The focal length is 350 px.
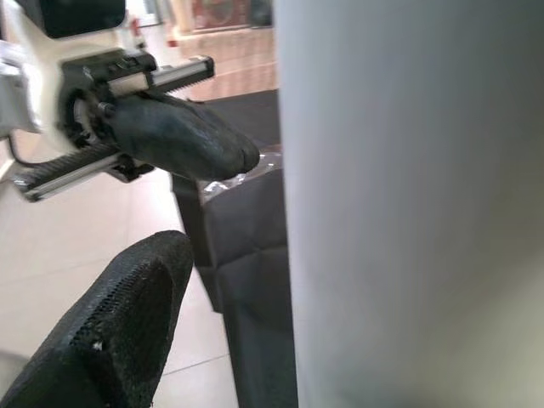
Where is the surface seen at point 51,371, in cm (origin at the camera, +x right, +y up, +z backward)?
(-3.6, -2.8, -5.7)

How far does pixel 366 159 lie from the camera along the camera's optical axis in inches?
2.61

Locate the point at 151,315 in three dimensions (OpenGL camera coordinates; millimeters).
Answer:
(-26, -25, -74)

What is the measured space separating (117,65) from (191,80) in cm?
4.0

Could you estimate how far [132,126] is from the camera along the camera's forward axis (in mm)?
138

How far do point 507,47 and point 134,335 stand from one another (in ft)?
0.301

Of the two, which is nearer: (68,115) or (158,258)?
(158,258)

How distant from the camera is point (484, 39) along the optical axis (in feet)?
0.221

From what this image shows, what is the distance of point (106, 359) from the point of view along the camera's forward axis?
0.201ft

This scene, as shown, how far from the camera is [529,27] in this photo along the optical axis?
0.063m

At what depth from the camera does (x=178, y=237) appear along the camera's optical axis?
94mm

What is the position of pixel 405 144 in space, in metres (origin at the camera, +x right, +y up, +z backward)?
(0.024, 0.010, -0.061)

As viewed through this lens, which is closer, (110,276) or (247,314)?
(110,276)

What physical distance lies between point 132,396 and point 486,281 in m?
0.086

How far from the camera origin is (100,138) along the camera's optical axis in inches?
6.01

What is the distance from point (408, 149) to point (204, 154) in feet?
0.262

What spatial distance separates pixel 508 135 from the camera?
53mm

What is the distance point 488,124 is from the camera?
5.3 centimetres

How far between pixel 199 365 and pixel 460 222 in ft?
2.866

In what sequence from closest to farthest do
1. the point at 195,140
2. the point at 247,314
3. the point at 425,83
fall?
the point at 425,83 < the point at 195,140 < the point at 247,314

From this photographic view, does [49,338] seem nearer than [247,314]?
Yes

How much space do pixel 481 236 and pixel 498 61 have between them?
0.038m

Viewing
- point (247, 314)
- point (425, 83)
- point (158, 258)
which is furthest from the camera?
point (247, 314)
